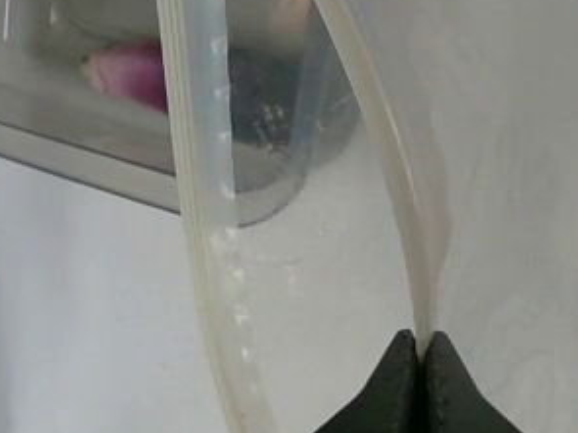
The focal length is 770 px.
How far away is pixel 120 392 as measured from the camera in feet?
1.74

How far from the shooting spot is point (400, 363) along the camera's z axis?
125 mm

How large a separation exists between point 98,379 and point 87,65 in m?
0.20

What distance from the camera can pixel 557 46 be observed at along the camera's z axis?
32.2 centimetres

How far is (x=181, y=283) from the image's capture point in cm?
49.2

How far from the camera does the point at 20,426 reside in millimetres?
590

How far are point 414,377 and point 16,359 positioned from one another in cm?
51.2

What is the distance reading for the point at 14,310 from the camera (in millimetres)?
575

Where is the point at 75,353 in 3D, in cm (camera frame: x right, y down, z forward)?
(-14.3, 9.0, 54.8)

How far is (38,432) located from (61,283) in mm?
117

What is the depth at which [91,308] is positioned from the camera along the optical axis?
0.54 m

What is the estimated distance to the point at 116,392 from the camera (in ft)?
1.75

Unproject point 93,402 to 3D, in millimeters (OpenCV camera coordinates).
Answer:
(-132, 123, 545)

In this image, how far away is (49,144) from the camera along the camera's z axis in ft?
1.32

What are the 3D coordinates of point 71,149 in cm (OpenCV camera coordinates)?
(-10.1, -3.3, 39.4)
